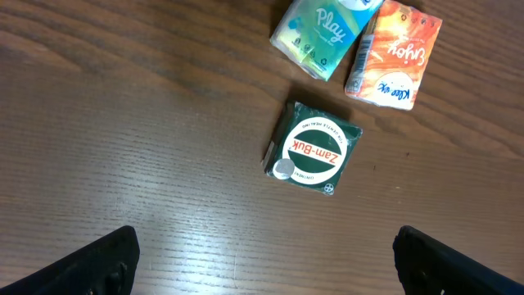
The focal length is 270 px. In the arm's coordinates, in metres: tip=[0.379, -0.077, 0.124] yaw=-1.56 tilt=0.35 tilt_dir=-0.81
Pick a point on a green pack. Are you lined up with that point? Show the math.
Green pack: at (315, 138)
Where the gripper would land: (222, 154)
Offset right in the image ≈ 0.069 m
Offset up in the image ≈ 0.016 m
Image right, in the arm's axes = (cos(yaw), sin(yaw)) = (cos(-1.56), sin(-1.56)) = (0.011, -1.000)
Image up, in the arm's axes = (-sin(yaw), cos(yaw)) = (1.000, 0.011)
Move = offset right × image right + offset up × image up = 0.069 × (0.011, -1.000) + 0.016 × (1.000, 0.011) = (0.017, -0.069) m
Goal = tip + move = (0.379, -0.077) + (0.017, -0.069) = (0.396, -0.146) m
Distance to move = √(0.017² + (-0.069)²) = 0.071 m
Lined up (within 0.02 m)? 0.071 ≥ 0.02, so no
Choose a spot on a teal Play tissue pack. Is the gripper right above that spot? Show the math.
Teal Play tissue pack: at (322, 24)
Where the gripper would land: (222, 154)
Offset right in the image ≈ 0.068 m
Offset up in the image ≈ 0.097 m
Image right, in the arm's axes = (cos(yaw), sin(yaw)) = (cos(-1.56), sin(-1.56)) = (0.011, -1.000)
Image up, in the arm's axes = (-sin(yaw), cos(yaw)) = (1.000, 0.011)
Move = offset right × image right + offset up × image up = 0.068 × (0.011, -1.000) + 0.097 × (1.000, 0.011) = (0.098, -0.067) m
Goal = tip + move = (0.379, -0.077) + (0.098, -0.067) = (0.477, -0.144) m
Distance to move = √(0.098² + (-0.067)²) = 0.119 m
Lined up (within 0.02 m)? 0.119 ≥ 0.02, so no
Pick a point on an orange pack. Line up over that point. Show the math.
Orange pack: at (399, 37)
Where the gripper would land: (222, 154)
Offset right in the image ≈ 0.133 m
Offset up in the image ≈ 0.093 m
Image right, in the arm's axes = (cos(yaw), sin(yaw)) = (cos(-1.56), sin(-1.56)) = (0.011, -1.000)
Image up, in the arm's axes = (-sin(yaw), cos(yaw)) = (1.000, 0.011)
Move = offset right × image right + offset up × image up = 0.133 × (0.011, -1.000) + 0.093 × (1.000, 0.011) = (0.094, -0.132) m
Goal = tip + move = (0.379, -0.077) + (0.094, -0.132) = (0.473, -0.209) m
Distance to move = √(0.094² + (-0.132)²) = 0.162 m
Lined up to begin with (within 0.02 m)? 0.162 ≥ 0.02, so no
